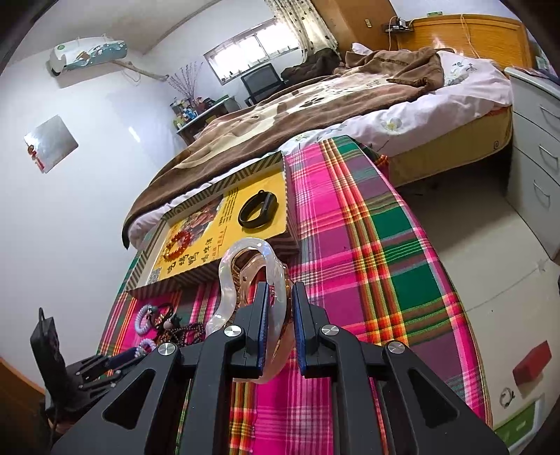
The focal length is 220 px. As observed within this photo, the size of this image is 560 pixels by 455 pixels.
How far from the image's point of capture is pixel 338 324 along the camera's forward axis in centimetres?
16.2

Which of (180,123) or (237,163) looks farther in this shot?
(180,123)

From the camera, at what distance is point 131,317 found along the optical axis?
0.310 metres

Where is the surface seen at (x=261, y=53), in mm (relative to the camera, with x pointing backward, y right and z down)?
(-2021, -211, -2329)

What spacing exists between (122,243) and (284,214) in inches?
61.92

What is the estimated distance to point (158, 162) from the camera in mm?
1890

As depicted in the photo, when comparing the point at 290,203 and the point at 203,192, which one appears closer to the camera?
the point at 290,203

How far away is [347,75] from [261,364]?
1.893 meters

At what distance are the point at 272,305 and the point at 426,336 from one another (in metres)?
0.118

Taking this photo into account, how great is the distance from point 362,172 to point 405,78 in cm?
87.2

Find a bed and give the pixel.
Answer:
[315, 105]

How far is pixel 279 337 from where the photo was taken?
10.6cm

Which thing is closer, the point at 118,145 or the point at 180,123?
the point at 118,145

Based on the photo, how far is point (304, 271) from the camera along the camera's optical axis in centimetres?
21.7

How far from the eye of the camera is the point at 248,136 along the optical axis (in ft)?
3.005

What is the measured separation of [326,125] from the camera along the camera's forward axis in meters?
0.625

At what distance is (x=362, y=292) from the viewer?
172mm

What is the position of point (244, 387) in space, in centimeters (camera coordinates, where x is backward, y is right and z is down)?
(-15.4, -3.0, 13.4)
